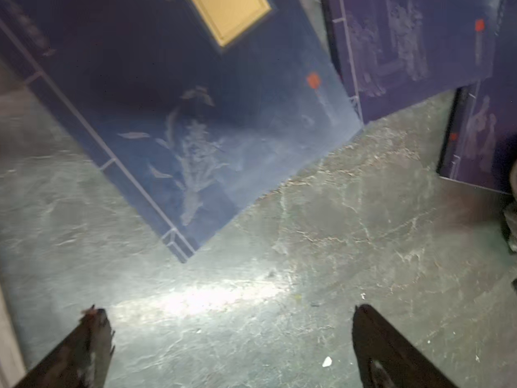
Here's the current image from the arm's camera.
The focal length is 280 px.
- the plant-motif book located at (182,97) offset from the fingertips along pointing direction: 0.087 m
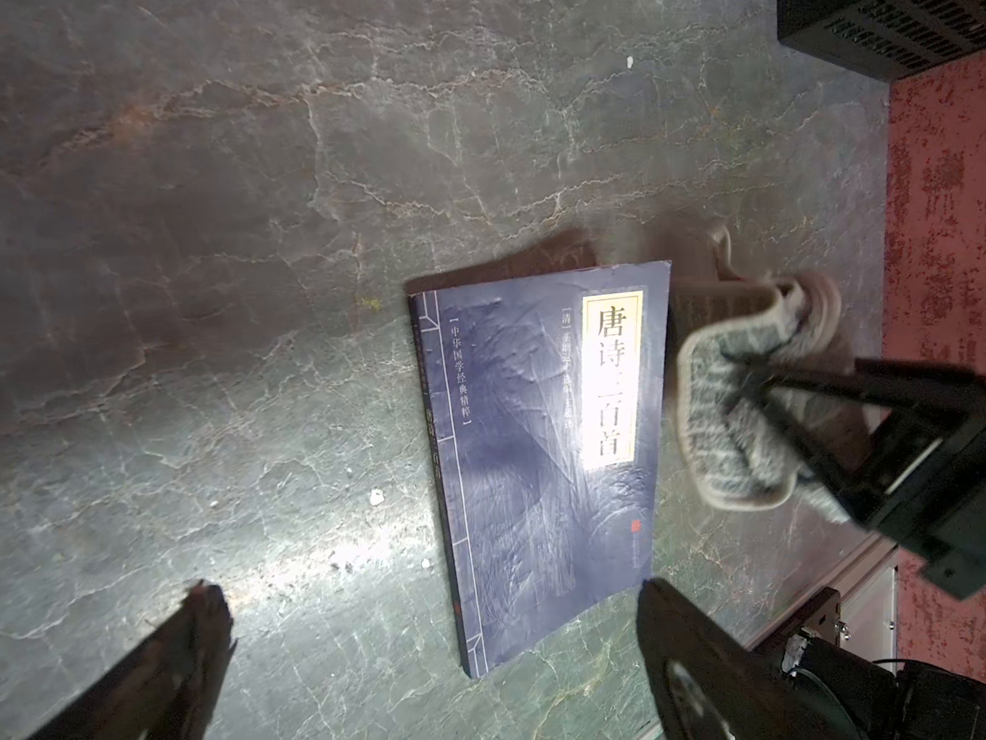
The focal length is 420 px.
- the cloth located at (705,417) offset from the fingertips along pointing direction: 0.135 m
